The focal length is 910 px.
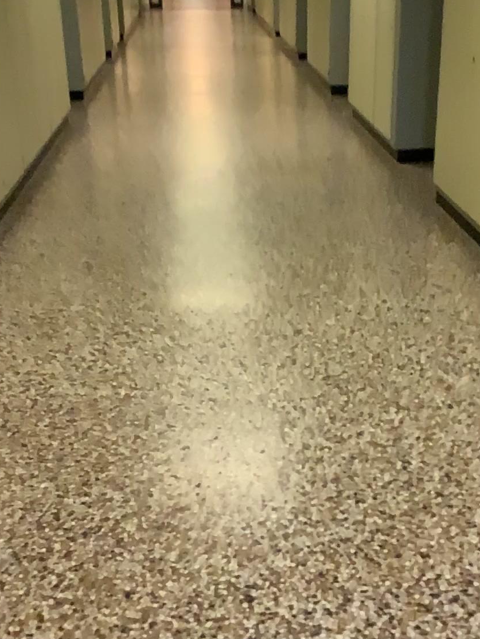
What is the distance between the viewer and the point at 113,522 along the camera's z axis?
2.57 meters

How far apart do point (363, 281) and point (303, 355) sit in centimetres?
85

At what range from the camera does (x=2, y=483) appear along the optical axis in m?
2.76

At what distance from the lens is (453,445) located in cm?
286

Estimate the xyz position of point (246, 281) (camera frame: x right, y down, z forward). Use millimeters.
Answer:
(34, -179, 4277)

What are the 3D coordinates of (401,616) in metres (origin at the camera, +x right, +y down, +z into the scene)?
(0.38, 0.70, 2.16)

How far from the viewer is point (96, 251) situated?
15.5ft

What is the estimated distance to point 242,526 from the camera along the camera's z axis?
253 centimetres

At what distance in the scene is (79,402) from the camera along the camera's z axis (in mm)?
3222

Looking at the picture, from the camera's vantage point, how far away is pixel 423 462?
2.78 m

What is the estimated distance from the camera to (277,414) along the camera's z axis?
10.1 ft

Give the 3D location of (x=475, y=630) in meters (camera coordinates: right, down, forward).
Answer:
(0.54, 0.72, 2.11)

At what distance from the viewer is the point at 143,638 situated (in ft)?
7.03
